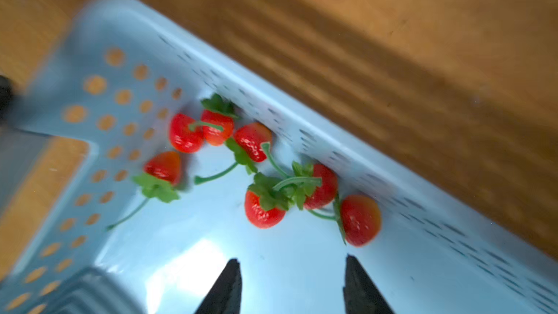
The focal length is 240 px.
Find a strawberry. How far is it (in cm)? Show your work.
Pixel: (219, 109)
Endpoints: (201, 120), (237, 119)
Size in pixels = sqrt((237 - 201)^2 + (120 - 119)^2) = 36 px
Actual size: about 2.2 cm
Distance = focal length * actual size / size in pixels = 240 * 2.2 / 36 = 14.7 cm
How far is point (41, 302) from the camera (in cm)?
14.5
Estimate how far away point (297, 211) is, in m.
0.156
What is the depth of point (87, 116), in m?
0.113
